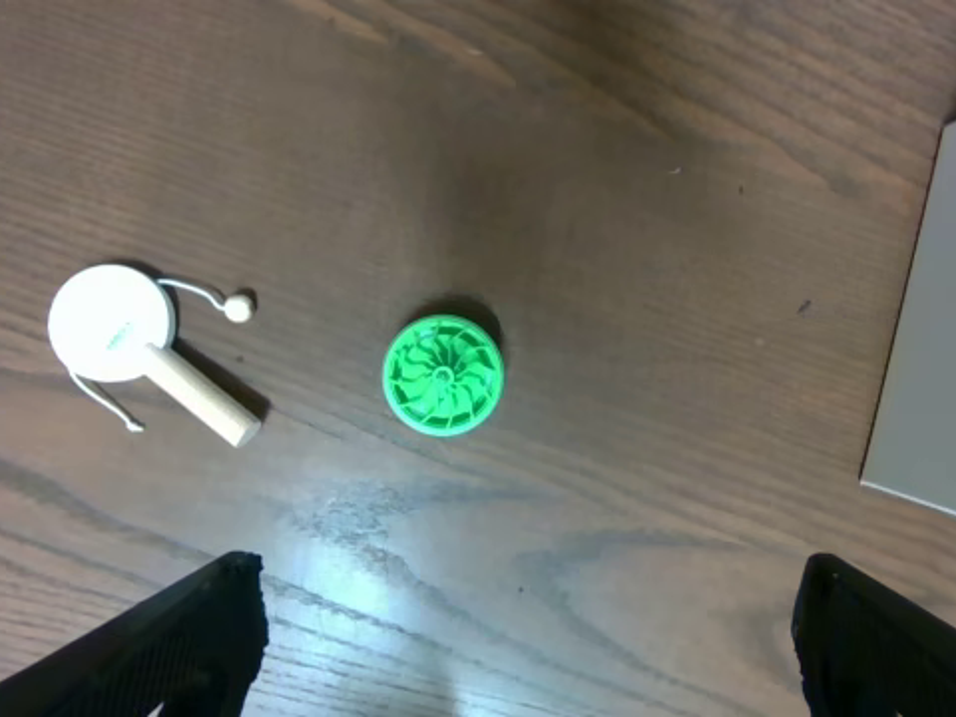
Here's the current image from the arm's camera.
[INFO] sensor-to-wooden handle @ (168, 369) distance (cm): 27.6
[INFO] tool tip to the green round toy @ (443, 365) along axis (cm): 17.6
[INFO] side shift to align with the wooden handle @ (168, 369) (cm): left by 15.0
